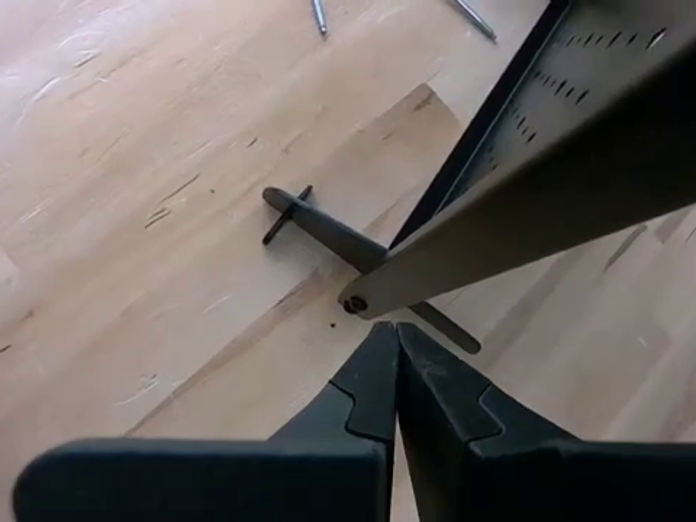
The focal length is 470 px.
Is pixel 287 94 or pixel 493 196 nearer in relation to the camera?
pixel 493 196

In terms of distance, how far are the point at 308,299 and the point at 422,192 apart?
0.294 feet

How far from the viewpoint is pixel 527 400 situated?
0.832 feet

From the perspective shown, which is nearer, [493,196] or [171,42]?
[493,196]

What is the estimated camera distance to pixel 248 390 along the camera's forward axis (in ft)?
0.74

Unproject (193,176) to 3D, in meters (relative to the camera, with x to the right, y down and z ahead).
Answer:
(-0.079, -0.043, 0.243)

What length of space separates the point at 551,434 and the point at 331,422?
0.093 ft

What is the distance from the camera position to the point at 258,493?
0.04 metres

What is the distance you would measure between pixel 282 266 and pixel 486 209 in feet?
0.54

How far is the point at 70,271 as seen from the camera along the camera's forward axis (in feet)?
0.73

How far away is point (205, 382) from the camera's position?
223mm

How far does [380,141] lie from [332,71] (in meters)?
0.05

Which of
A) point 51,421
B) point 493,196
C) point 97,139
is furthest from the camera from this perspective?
point 97,139

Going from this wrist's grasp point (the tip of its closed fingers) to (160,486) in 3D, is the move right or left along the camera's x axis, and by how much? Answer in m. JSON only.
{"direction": "left", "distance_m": 0.027}

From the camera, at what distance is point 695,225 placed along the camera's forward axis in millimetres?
302

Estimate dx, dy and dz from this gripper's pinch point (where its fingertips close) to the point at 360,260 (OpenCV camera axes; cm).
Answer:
(-0.6, -2.0, 13.3)

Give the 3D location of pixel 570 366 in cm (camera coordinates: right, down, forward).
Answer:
(12.7, 6.0, 26.3)

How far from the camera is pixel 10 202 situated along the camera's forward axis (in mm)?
223

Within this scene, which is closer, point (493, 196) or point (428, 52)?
point (493, 196)

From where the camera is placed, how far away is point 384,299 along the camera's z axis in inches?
7.13

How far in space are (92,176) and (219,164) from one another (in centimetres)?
6.1

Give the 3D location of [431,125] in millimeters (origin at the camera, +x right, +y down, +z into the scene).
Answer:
(49, -80, 277)

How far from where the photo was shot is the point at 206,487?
0.04 metres

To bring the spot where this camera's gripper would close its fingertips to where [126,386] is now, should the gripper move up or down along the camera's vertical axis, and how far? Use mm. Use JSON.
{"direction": "down", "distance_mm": 38}

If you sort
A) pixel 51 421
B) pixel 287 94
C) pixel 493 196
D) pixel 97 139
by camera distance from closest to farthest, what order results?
pixel 493 196 → pixel 51 421 → pixel 97 139 → pixel 287 94

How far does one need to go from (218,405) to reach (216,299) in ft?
0.17

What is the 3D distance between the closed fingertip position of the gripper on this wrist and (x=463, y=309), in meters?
0.16
